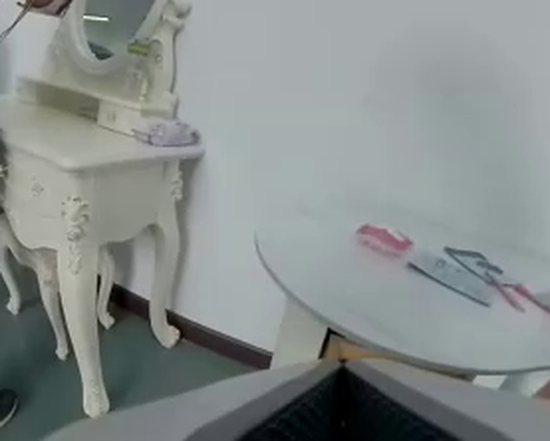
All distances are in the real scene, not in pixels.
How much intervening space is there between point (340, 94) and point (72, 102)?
33.20 inches

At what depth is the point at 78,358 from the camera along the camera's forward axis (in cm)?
70.7

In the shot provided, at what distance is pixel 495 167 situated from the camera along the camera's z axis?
0.652 meters

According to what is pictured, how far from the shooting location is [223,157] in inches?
35.42

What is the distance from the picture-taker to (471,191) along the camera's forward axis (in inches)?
27.21

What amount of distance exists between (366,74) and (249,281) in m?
0.719

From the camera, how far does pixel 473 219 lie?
70.8 centimetres

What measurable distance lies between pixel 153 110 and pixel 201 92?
0.488ft

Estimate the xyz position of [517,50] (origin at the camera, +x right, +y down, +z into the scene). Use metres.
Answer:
(0.603, -0.453, 0.551)

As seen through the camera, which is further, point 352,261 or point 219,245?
point 219,245

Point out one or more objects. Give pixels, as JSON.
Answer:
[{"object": "oval mirror", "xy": [120, 8]}]

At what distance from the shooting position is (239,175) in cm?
89.8

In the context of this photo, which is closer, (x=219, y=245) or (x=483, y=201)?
(x=483, y=201)

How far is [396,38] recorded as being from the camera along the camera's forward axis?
2.151 ft

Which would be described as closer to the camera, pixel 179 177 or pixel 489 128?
pixel 489 128

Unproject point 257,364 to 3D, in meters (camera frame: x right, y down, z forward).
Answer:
(-0.081, 0.539, 1.082)

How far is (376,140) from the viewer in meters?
0.743

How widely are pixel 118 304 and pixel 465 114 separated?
4.707ft
